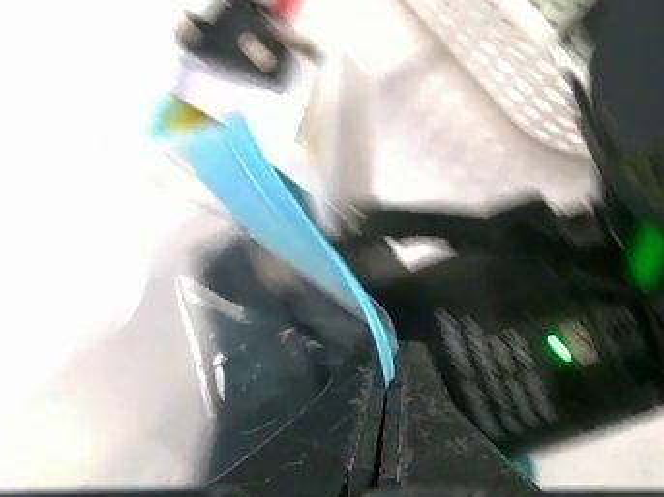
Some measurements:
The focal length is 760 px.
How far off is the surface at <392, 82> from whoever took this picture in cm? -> 35.0 cm.
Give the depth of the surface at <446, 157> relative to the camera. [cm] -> 34.4 cm.
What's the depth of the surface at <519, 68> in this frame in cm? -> 30.7 cm.
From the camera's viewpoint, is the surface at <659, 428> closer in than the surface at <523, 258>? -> No.
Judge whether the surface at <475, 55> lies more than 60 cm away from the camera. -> No.
